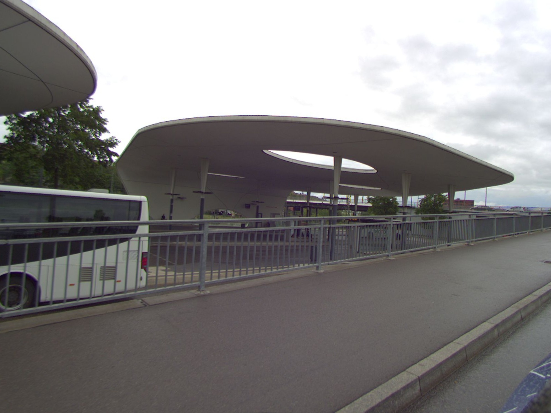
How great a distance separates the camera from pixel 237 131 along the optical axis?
19.5m

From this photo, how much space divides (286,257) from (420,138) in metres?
10.6

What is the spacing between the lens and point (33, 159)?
65.5ft

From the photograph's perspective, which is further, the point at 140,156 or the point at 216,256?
the point at 140,156

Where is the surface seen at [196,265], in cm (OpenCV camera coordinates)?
(-390, 280, 1688)

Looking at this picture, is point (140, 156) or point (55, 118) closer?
point (55, 118)

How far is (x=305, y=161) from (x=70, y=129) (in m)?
19.6

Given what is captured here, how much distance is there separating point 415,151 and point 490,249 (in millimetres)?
13396

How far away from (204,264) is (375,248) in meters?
11.4

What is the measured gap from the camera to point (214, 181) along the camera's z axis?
51.0 meters

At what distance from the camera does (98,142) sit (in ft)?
69.1

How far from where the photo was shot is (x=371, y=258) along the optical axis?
7797 mm

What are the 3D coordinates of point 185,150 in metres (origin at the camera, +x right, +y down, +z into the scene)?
(-6.62, -3.97, 24.80)

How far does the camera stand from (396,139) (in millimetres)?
19891

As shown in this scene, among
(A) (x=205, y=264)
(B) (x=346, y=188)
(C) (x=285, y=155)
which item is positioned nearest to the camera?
(A) (x=205, y=264)

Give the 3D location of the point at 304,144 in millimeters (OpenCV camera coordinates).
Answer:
(1735, -3562, 20324)

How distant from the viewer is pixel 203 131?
20.1 metres

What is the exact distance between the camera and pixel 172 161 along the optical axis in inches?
1239

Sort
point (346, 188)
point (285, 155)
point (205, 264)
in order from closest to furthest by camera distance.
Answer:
point (205, 264) → point (285, 155) → point (346, 188)

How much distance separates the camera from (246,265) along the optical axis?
1753cm

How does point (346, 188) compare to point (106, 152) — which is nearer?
point (106, 152)

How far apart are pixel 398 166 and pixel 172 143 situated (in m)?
16.9

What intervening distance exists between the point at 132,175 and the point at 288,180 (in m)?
20.2
